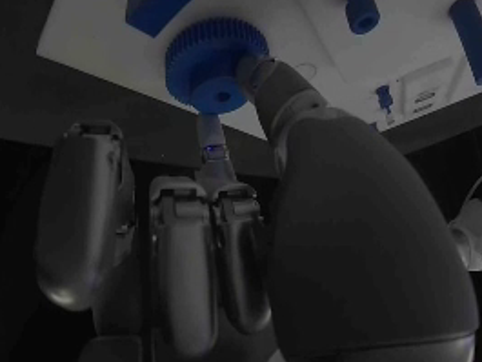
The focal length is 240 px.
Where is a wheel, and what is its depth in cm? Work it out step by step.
Pixel: (215, 62)
Edge pixels: (191, 106), (232, 19)
Span in the image = √((232 − 191)² + (106 − 19)²) = 96 px
Real span ≈ 4.6 cm
Depth = focal length × real span ÷ span in the image = 240 × 4.6 ÷ 96 = 11.5 cm
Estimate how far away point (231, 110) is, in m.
0.153
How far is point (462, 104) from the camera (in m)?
0.347
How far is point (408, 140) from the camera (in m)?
0.512
